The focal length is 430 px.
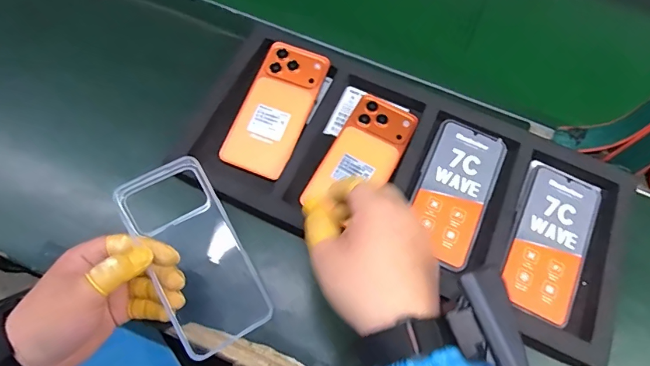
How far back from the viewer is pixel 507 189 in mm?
479

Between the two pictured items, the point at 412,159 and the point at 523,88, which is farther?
the point at 523,88

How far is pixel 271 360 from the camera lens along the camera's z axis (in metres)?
0.43

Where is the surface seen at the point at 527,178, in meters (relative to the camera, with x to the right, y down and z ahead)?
(0.231, -0.005, 0.483)

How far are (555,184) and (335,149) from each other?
0.834ft

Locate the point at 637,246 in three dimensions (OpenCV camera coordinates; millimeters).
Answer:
(354, 71, 481)

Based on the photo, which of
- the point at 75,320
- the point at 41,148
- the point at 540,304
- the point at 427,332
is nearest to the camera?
the point at 427,332

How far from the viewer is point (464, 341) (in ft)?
0.92

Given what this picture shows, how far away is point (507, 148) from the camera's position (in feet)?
1.62

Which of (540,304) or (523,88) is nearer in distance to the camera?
(540,304)

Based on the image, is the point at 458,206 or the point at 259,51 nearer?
the point at 458,206

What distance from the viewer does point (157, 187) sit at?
472 mm

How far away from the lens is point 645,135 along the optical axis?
0.43 m

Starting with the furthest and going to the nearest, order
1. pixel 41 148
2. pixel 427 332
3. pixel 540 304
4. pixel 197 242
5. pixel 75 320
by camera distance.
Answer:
pixel 41 148 → pixel 197 242 → pixel 540 304 → pixel 75 320 → pixel 427 332

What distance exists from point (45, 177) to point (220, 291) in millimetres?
253

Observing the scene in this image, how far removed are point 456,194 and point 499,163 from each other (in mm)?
66

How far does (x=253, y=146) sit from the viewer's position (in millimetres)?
486

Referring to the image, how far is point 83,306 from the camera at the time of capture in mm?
347

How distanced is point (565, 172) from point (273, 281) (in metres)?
0.35

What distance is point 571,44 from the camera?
2.441ft

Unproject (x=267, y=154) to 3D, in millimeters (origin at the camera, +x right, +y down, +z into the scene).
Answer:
(-64, -33, 481)

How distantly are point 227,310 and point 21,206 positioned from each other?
262mm

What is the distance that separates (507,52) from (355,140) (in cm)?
46.8
